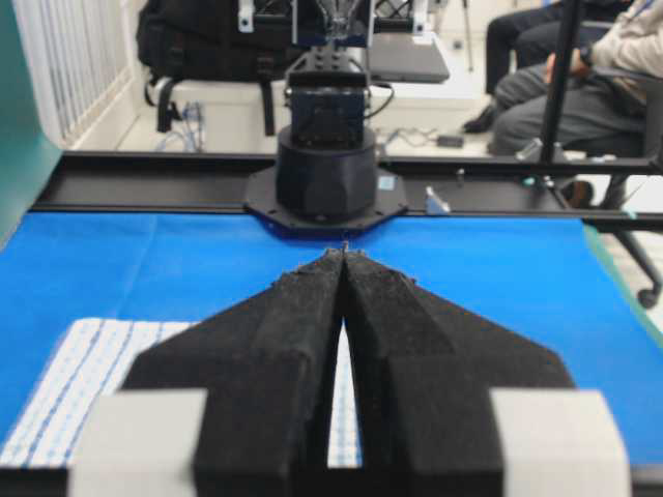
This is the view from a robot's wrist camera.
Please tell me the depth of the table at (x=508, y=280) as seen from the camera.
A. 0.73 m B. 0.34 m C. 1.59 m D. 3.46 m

A

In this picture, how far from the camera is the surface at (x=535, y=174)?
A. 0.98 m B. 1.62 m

A

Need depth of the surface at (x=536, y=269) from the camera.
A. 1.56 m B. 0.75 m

B

